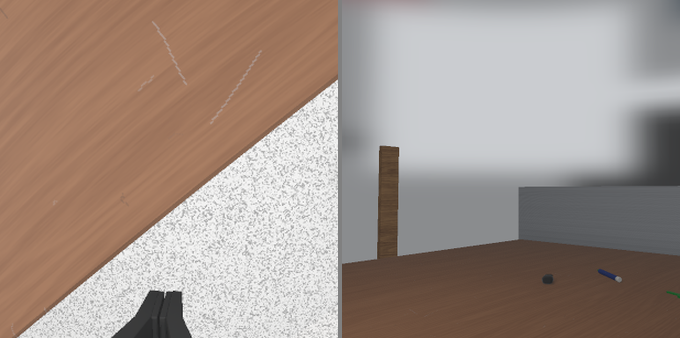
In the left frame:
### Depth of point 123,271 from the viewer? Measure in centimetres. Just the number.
97.2

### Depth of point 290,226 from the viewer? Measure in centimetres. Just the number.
91.6

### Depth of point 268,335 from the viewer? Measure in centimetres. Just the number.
95.4

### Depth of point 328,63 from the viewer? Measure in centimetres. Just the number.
14.7

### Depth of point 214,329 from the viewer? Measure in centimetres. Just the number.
96.7

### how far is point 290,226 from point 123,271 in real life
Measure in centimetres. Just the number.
41.9

